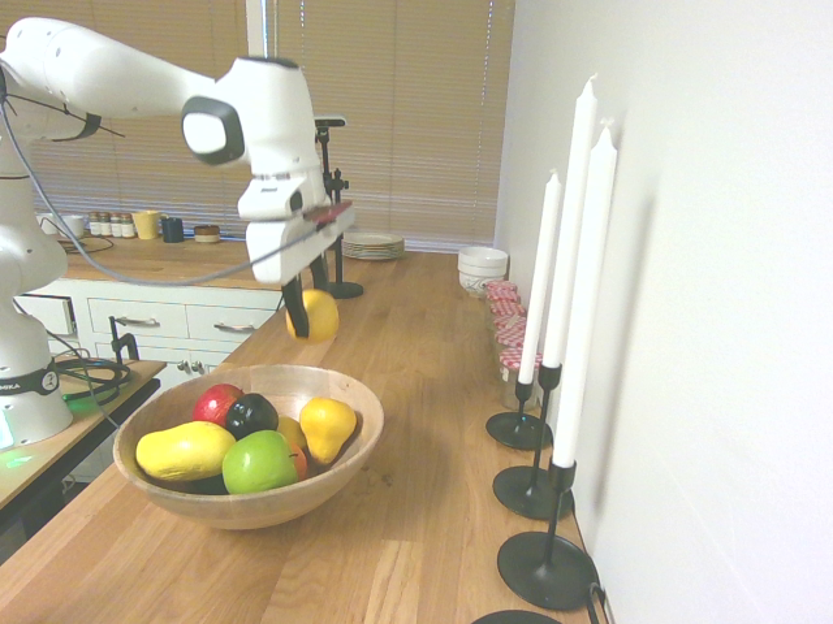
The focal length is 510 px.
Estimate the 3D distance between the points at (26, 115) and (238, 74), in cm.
41.1
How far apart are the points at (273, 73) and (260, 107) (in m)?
0.040
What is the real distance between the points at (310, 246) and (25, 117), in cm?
48.8
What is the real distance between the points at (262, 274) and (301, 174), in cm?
13.2
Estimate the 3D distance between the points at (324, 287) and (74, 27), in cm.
49.1
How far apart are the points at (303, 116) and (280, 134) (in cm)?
3.7
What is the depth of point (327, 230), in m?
0.738
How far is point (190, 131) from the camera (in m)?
0.633
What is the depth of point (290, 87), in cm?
59.0
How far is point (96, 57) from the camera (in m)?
0.679
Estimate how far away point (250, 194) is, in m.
0.607
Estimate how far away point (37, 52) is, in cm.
68.2
